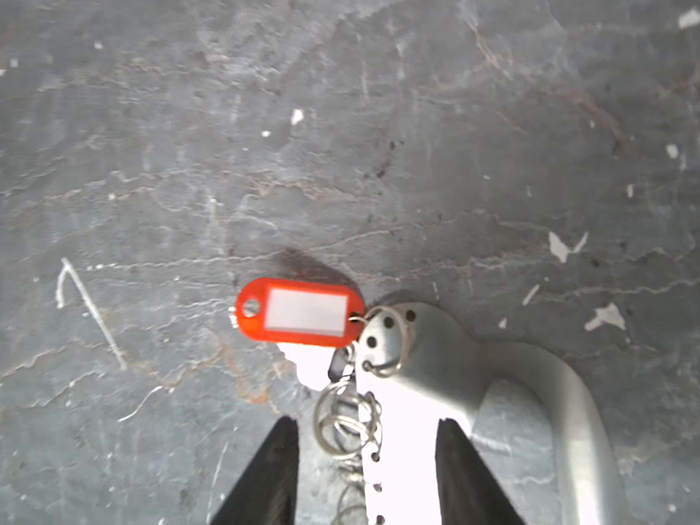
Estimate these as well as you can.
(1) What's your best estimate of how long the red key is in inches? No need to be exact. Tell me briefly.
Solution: Around 2 in long.
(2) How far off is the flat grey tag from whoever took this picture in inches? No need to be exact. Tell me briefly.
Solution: Looks like 5 in.
